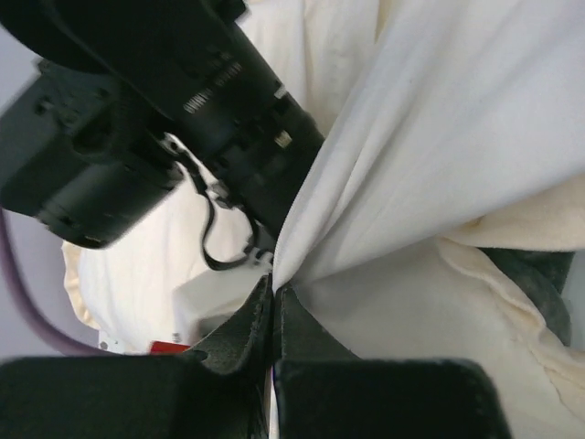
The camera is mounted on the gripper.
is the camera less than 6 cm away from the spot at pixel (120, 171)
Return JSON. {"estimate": false}
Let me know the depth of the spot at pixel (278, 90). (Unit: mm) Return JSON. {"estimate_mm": 164}
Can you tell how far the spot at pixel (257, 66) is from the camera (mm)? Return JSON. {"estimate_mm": 150}
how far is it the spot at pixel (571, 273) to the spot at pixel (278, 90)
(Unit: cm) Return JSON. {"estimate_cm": 22.7}
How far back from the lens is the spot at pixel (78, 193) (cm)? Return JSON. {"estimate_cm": 15.1}
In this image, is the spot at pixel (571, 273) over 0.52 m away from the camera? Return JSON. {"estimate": false}
